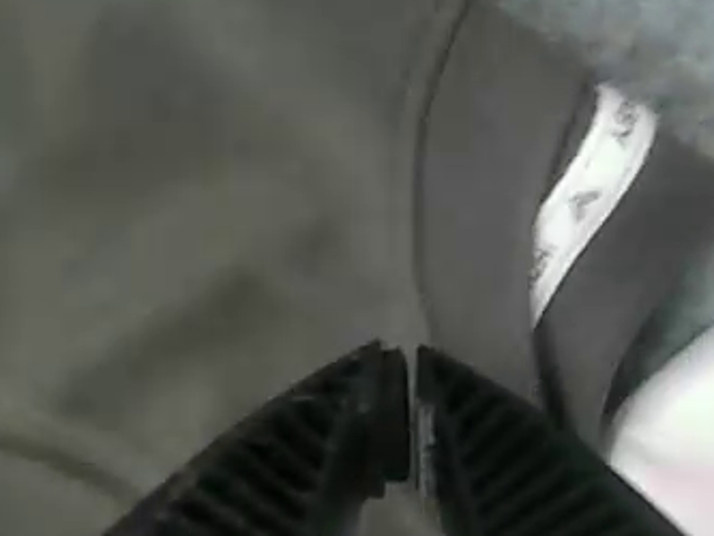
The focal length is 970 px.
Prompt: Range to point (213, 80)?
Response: It's 16 cm away.

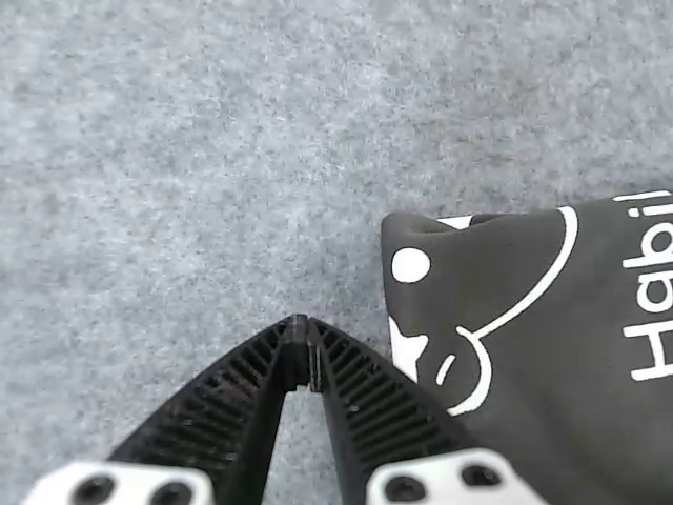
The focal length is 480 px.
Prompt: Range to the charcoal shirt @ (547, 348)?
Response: It's 14 cm away.

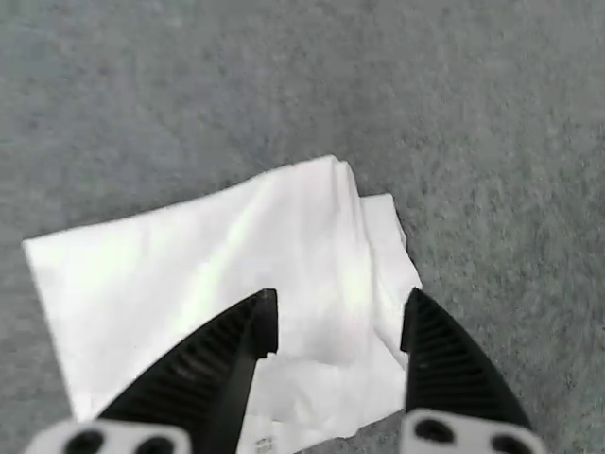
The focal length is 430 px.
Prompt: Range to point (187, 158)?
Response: It's 22 cm away.

